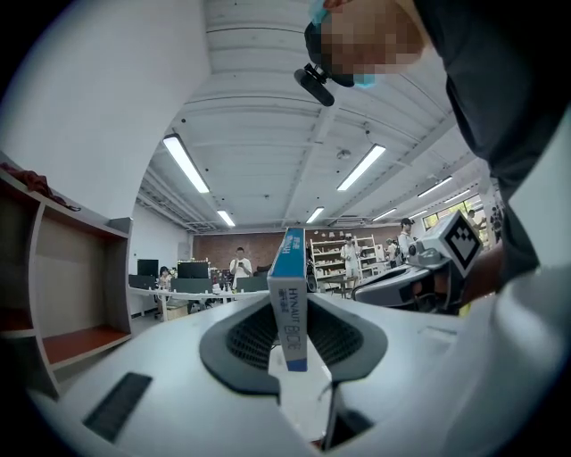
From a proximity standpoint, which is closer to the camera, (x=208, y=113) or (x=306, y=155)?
(x=208, y=113)

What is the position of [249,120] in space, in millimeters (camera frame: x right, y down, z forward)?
(-500, -1425, 1448)

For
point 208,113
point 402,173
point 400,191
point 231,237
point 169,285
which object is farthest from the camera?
point 231,237

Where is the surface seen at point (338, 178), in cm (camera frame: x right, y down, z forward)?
(115.4, -116.8, 286.8)

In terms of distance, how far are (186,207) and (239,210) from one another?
1.50 metres

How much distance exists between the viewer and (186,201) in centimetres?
290.0

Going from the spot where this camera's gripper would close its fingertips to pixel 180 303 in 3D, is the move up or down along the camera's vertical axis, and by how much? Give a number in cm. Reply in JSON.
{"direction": "down", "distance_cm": 137.0}

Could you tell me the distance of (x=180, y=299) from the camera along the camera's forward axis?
2.07 m

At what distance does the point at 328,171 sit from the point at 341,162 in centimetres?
34.2

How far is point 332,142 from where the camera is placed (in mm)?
1909

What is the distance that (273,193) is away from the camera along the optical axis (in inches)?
129.44

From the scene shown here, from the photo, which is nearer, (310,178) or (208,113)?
(208,113)

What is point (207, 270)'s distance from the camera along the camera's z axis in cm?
210.5

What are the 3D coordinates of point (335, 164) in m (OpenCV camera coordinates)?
(0.927, -1.272, 2.435)

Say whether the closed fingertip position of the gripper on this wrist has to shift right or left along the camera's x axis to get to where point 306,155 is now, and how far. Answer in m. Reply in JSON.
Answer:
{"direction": "right", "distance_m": 0.299}

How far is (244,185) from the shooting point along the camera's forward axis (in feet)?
9.36

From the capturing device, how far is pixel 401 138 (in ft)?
5.50

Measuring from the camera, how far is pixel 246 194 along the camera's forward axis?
3.20m

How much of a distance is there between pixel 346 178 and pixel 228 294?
2.84 m

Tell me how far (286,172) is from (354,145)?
4.465ft

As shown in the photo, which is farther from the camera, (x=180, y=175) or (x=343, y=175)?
(x=343, y=175)

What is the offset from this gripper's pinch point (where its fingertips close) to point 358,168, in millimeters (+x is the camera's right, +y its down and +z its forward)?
(1120, -1035, 1814)

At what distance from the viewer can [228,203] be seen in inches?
139.60

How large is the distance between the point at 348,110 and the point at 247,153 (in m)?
1.64

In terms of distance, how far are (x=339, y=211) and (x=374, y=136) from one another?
9.957 ft

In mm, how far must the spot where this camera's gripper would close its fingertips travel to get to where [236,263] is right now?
2903

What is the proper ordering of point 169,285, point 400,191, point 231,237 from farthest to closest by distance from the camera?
1. point 231,237
2. point 400,191
3. point 169,285
